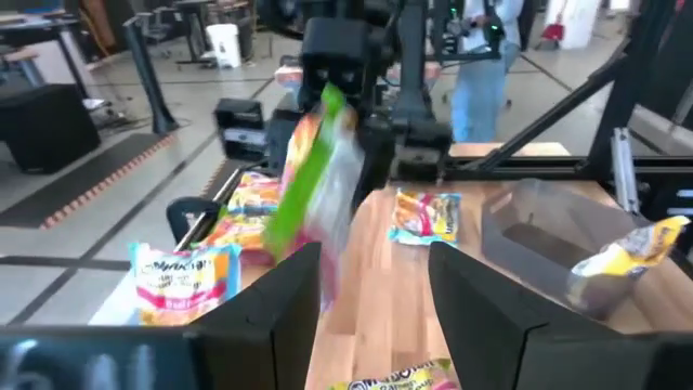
Depth reading at the yellow Maruchan packet at <604, 275>? In cm, please.
Answer: 39.0
For my lab report, what is the width of the chili shrimp packet at <427, 211>? In cm, please.
Answer: 10.5
Does the white bin at <222, 33> or the chili shrimp packet at <427, 211> sit farther from the camera?
Answer: white bin
